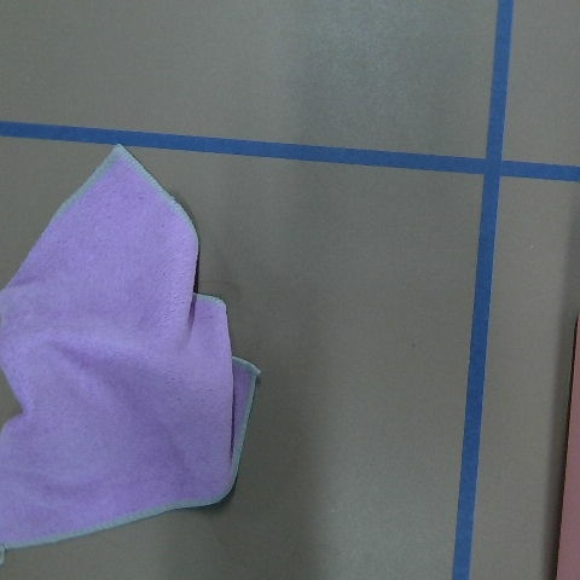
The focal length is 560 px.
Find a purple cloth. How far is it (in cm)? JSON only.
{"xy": [131, 387], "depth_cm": 32.6}
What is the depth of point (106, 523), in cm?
35.1
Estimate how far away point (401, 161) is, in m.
0.361
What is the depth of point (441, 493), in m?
0.344
